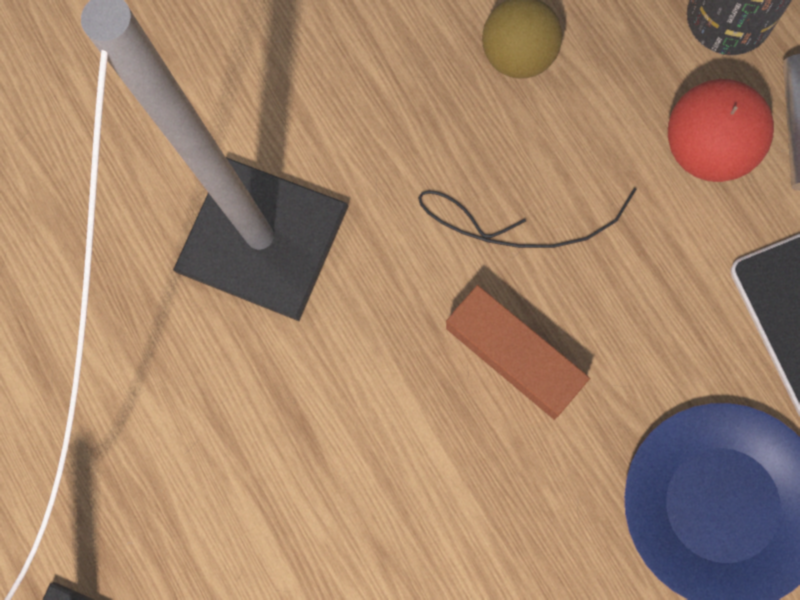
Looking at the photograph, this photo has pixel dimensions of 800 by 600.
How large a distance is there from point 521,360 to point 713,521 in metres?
0.196

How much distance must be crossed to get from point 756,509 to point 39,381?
0.588 metres

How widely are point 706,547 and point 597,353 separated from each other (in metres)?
0.172

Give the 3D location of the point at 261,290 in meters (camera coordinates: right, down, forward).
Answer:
(-0.114, -0.008, 0.854)

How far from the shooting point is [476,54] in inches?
35.50

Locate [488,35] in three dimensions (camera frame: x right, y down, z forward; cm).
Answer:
(7.3, -21.7, 85.1)

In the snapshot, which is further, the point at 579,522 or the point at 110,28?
the point at 579,522

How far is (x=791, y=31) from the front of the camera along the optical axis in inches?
35.07

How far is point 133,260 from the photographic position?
88.0 cm

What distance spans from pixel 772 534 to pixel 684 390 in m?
0.128

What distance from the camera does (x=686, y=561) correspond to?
0.799 m

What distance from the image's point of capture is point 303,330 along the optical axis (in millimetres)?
860

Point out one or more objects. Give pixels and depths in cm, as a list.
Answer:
- block [516,352]: 80.6 cm

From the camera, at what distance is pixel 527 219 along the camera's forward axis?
870mm

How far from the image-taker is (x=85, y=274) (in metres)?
0.567

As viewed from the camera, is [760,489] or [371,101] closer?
[760,489]

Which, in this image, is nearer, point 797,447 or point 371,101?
point 797,447

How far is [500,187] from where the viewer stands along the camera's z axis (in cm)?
87.6
